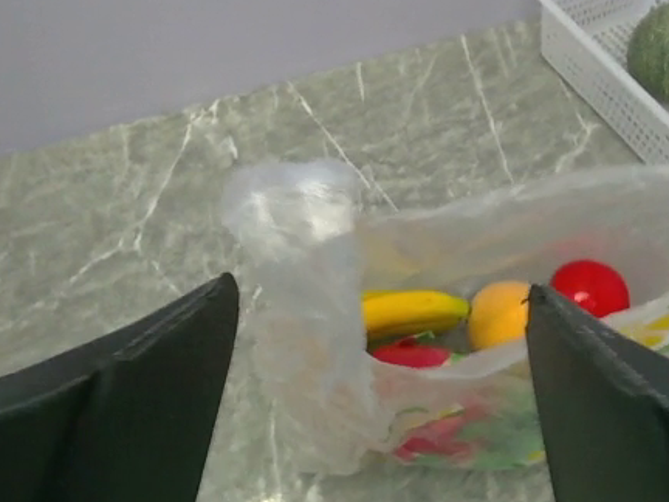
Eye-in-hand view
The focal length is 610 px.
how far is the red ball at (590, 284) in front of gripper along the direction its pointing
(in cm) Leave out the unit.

16.5

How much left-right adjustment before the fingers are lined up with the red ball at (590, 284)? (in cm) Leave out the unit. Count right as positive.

13.7

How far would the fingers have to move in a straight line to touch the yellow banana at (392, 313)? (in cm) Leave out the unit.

32.8

